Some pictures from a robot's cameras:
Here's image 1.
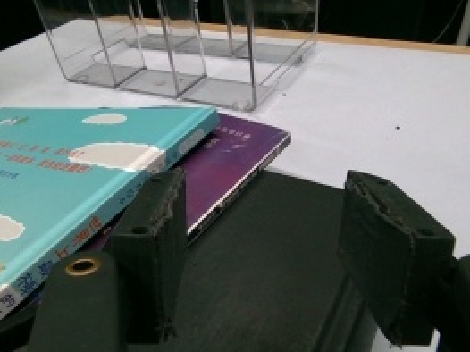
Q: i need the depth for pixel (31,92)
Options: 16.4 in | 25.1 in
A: 16.4 in
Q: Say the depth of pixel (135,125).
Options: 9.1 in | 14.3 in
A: 9.1 in
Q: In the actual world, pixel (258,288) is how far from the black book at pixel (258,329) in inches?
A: 0.7 in
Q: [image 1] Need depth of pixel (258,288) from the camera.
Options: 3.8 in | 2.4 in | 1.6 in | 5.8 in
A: 5.8 in
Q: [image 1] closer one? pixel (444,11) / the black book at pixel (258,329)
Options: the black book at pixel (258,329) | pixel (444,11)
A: the black book at pixel (258,329)
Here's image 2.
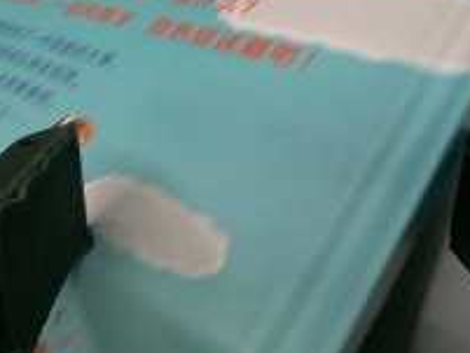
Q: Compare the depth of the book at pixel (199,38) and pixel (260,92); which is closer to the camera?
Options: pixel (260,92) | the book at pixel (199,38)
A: pixel (260,92)
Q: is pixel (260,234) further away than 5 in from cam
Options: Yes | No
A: No
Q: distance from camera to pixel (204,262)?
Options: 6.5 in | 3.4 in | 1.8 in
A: 3.4 in
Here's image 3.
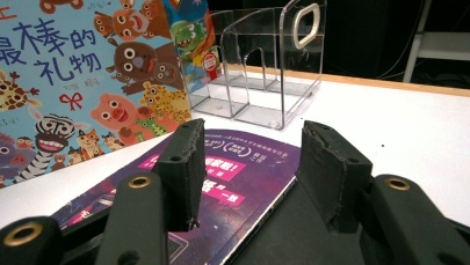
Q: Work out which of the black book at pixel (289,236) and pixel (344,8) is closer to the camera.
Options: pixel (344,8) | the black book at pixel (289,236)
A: the black book at pixel (289,236)
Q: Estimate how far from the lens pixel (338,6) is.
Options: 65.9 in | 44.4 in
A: 65.9 in
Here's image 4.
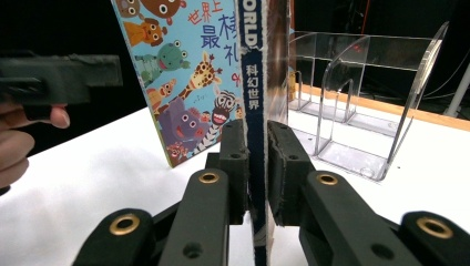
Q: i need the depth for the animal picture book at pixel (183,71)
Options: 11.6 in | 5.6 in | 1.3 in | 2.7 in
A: 11.6 in
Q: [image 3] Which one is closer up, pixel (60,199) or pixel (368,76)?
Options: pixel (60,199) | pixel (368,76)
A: pixel (60,199)
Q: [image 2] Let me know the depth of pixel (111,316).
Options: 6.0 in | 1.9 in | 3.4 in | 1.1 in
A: 3.4 in
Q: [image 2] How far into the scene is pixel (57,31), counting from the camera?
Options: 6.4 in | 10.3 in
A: 6.4 in
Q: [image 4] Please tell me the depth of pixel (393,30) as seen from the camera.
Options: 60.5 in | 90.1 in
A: 60.5 in
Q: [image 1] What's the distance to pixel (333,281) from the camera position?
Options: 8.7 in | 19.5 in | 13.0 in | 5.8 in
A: 5.8 in
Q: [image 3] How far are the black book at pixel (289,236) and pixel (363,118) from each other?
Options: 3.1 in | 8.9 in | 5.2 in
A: 8.9 in
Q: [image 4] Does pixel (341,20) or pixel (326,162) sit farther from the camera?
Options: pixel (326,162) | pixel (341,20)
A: pixel (341,20)
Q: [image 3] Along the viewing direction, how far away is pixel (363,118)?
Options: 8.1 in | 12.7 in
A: 12.7 in
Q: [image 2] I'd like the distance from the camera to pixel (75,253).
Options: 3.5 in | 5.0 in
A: 3.5 in
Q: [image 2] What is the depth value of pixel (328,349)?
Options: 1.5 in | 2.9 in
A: 2.9 in
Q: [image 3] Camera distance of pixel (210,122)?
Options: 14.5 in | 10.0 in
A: 14.5 in
